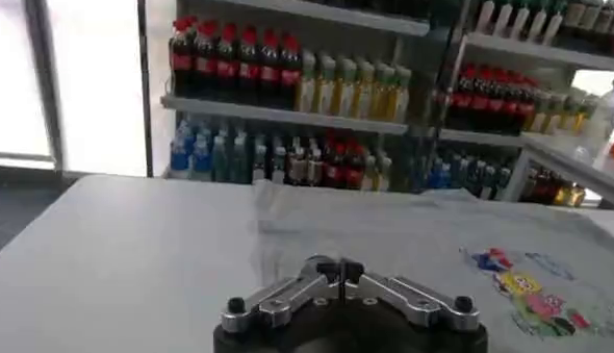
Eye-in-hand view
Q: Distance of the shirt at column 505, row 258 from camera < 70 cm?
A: Yep
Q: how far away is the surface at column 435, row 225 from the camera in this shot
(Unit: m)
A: 0.496 m
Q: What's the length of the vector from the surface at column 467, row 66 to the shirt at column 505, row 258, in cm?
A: 118.8 cm
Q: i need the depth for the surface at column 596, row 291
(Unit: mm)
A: 400 mm
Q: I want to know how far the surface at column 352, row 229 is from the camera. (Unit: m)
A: 0.454 m
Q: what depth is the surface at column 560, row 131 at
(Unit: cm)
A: 113.9 cm
